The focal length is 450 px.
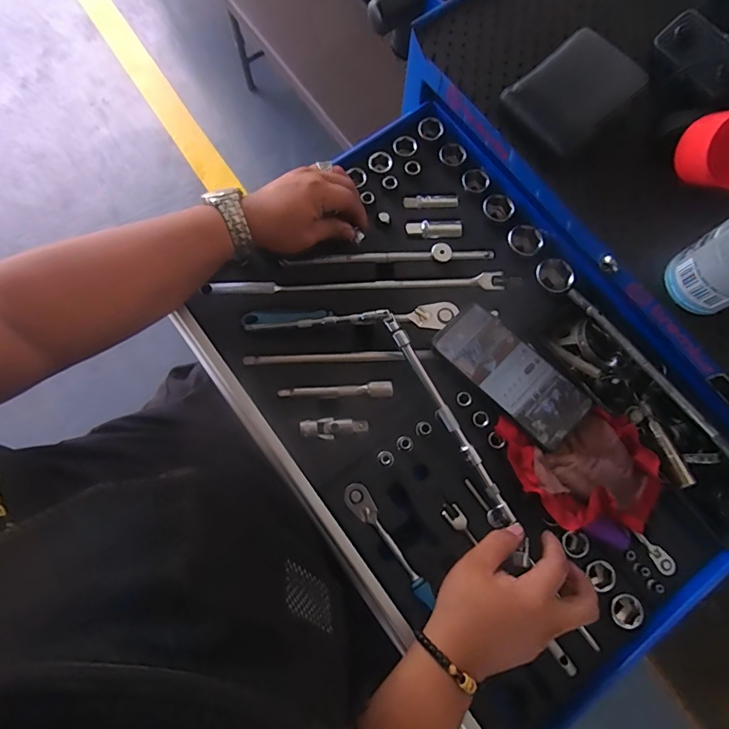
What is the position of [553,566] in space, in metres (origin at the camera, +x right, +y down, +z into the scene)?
(0.155, 0.166, 0.368)

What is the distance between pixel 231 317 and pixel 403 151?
0.935 feet

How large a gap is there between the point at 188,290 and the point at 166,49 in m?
1.741

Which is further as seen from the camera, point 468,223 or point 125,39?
point 125,39

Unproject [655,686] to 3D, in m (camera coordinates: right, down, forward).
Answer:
(0.744, 0.825, 1.150)

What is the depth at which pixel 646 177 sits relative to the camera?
45.0cm

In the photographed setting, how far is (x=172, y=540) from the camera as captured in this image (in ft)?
0.647

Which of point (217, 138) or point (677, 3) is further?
point (217, 138)

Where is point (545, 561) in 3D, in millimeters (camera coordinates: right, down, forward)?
(151, 165, 375)

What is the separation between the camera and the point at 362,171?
52.8 cm

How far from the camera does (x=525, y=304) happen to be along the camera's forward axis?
507mm

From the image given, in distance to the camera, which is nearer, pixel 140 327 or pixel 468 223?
pixel 140 327

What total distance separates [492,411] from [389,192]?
278 mm

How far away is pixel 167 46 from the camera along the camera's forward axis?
1.668m

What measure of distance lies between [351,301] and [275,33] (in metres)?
1.334

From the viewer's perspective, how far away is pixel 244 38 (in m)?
1.438

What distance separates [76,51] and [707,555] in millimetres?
2273

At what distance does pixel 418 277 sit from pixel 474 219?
9.9 cm

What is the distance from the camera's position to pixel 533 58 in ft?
1.564

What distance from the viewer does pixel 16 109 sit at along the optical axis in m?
1.626

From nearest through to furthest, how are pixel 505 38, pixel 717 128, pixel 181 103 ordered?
1. pixel 717 128
2. pixel 505 38
3. pixel 181 103

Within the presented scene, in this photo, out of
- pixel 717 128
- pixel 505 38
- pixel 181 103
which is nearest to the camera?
pixel 717 128

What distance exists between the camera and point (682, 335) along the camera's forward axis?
44.1 centimetres
